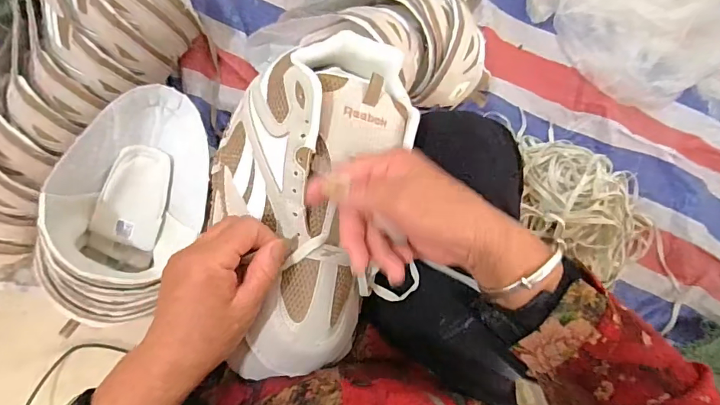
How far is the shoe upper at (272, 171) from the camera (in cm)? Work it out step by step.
Endpoints: (349, 30), (244, 379)
True span ≈ 28.7 cm
Span in pixels = sqrt((349 - 244)^2 + (379 - 30)^2) = 364 px
Focal length ≈ 440 px
Depth = focal length * true span / span in pixels = 440 * 28.7 / 364 = 34.7 cm
